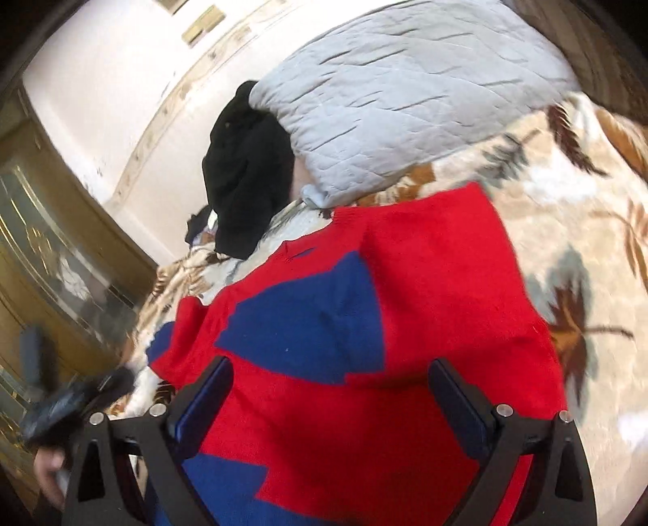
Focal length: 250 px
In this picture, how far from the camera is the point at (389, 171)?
Approx. 29.2 centimetres.

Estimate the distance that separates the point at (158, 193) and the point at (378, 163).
Approx. 109.2 centimetres.

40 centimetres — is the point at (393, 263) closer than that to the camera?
Yep.

